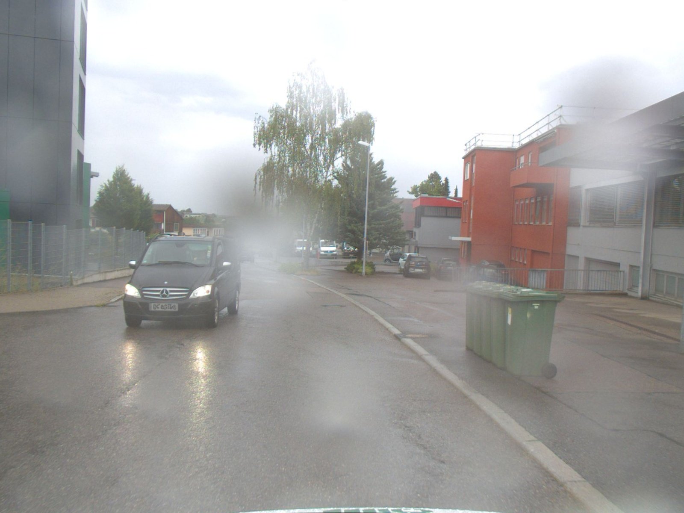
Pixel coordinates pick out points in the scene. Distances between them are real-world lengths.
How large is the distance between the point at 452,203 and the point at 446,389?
5864 cm

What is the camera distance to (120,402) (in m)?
7.14

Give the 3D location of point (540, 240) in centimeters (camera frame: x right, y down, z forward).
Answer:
(1248, -93, 4339)

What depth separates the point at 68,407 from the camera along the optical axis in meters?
6.81

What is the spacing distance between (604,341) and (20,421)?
1000 centimetres

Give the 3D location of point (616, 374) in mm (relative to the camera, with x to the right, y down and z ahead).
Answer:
(3612, 1478, 9106)

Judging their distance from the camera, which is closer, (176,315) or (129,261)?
(176,315)

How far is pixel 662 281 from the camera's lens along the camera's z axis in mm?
27077

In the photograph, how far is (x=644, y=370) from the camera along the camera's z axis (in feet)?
30.9

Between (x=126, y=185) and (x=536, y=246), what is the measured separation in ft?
130

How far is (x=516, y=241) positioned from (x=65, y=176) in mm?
31198

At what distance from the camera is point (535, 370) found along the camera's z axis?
8858 millimetres

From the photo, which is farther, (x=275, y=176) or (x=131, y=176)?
(x=131, y=176)

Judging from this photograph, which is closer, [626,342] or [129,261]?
[626,342]

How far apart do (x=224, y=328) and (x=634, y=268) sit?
70.9 ft

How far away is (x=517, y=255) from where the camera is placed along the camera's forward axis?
51.1 m

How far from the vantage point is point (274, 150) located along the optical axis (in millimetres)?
48223

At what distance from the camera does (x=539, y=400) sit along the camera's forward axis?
7266 mm

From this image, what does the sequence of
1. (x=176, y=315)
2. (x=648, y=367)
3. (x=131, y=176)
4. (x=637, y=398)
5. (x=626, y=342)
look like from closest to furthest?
1. (x=637, y=398)
2. (x=648, y=367)
3. (x=626, y=342)
4. (x=176, y=315)
5. (x=131, y=176)

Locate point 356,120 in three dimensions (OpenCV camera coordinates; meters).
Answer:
(1.03, -8.95, 47.52)

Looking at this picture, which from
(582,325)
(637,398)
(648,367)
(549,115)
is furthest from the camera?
(549,115)

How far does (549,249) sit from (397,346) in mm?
31522

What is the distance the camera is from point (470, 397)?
7.53m
